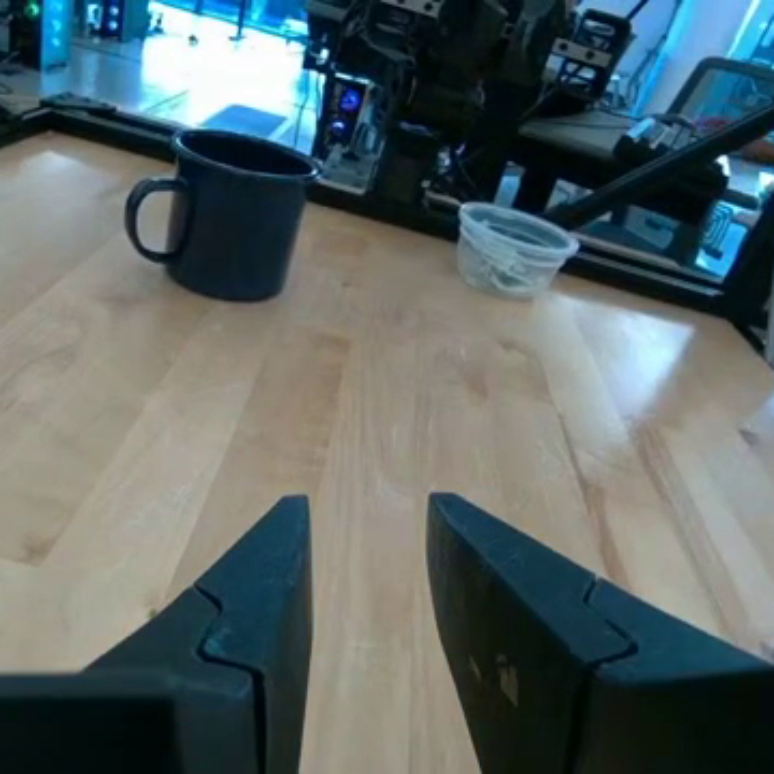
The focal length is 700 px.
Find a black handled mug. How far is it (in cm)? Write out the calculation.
Position in the image: (239, 181)
Edge pixels: (134, 187), (294, 236)
Apparent size = sqrt((294 - 134)**2 + (236 - 187)**2) = 167 px
Actual size ~ 10.9 cm
Depth = focal length * actual size / apparent size = 700 * 10.9 / 167 = 45.7 cm
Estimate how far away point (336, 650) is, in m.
0.254
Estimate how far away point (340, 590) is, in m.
0.279
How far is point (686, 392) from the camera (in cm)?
53.0
